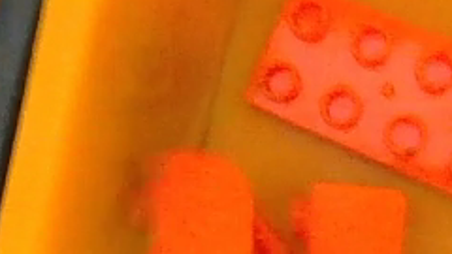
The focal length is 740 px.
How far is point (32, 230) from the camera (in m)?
0.125
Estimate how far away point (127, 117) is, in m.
0.143
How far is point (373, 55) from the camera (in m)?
0.170
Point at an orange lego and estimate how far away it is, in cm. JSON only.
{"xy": [443, 111], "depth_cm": 16.8}
